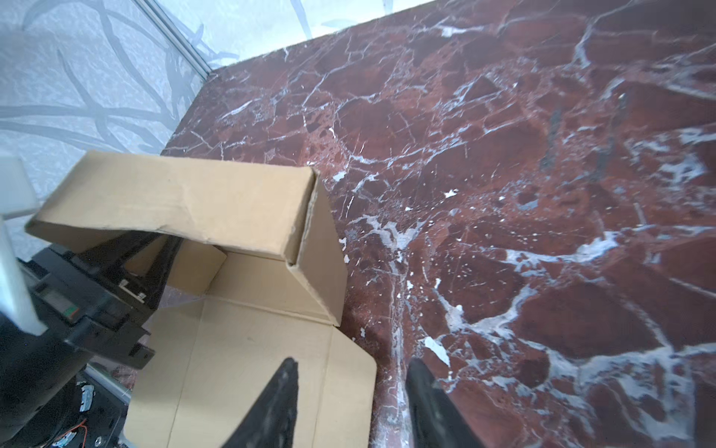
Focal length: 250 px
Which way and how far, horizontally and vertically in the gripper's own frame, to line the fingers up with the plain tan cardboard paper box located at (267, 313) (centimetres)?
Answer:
left: 7.8 cm, down: 9.6 cm
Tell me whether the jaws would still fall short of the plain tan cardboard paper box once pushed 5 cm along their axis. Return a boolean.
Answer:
true
